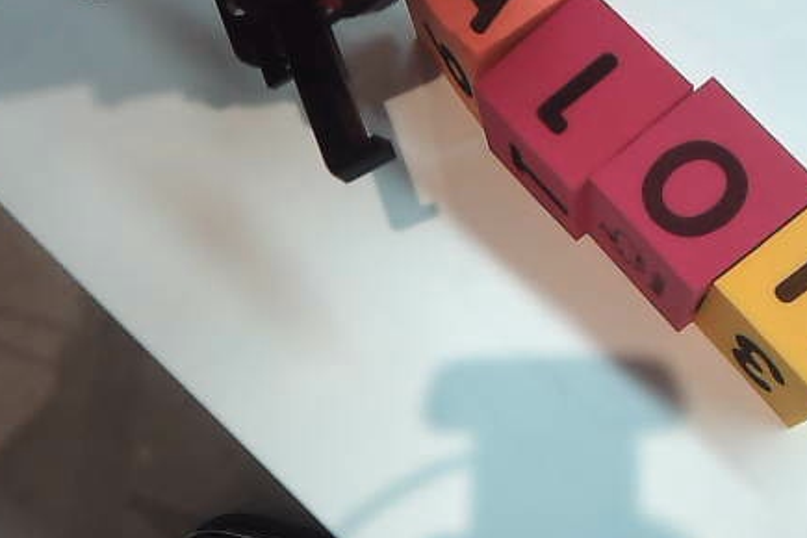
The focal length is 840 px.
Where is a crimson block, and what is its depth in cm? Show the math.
Position in the image: (705, 184)
Edges: (622, 268), (764, 130)
Span in pixels = √((764 − 622)² + (268 − 130)²) = 198 px
Actual span ≈ 6.3 cm
Depth = focal length × actual span ÷ span in pixels = 840 × 6.3 ÷ 198 = 26.7 cm
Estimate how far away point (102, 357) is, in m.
1.137
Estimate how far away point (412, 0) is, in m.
0.295
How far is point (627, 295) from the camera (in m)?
0.307
